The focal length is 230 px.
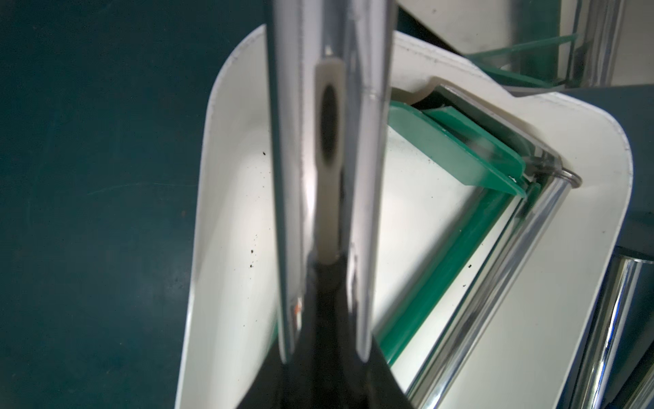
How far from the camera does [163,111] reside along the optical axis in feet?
0.507

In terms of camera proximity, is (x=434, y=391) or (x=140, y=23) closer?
(x=140, y=23)

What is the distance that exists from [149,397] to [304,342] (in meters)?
0.206

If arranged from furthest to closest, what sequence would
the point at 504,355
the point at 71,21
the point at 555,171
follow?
the point at 504,355 > the point at 555,171 > the point at 71,21

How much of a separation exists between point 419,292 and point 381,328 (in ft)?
0.155

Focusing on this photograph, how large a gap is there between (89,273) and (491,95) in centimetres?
27.9

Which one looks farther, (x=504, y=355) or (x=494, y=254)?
(x=504, y=355)

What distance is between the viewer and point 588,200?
156 millimetres

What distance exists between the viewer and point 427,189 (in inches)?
7.80

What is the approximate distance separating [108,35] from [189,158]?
0.082 m

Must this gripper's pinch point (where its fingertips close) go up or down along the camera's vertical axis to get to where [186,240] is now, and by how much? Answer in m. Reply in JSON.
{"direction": "up", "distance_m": 0.021}

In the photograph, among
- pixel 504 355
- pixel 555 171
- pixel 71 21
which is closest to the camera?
pixel 71 21

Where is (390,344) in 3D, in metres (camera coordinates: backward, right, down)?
(-0.195, 0.058, 0.118)

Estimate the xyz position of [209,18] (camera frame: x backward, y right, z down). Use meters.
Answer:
(-0.152, -0.076, -0.112)

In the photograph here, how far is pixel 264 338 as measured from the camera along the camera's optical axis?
0.191 m

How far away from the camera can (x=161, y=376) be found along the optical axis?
0.182 metres

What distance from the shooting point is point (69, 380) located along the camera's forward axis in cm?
16.9

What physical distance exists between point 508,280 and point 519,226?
0.124 ft

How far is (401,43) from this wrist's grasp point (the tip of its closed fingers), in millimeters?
124

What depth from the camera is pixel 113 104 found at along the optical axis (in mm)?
149

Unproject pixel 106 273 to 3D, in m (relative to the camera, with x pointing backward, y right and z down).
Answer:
(-0.163, -0.155, 0.051)

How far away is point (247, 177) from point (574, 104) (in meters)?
0.202

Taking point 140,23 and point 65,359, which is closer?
point 140,23

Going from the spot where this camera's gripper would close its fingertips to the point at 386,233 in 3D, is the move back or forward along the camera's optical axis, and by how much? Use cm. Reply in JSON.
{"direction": "forward", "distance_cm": 10.1}

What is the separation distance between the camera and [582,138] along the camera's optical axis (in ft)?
0.455

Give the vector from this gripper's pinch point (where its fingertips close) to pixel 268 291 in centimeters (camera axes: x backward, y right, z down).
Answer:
(-9.0, -4.5, 2.1)

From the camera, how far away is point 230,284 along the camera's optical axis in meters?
0.179
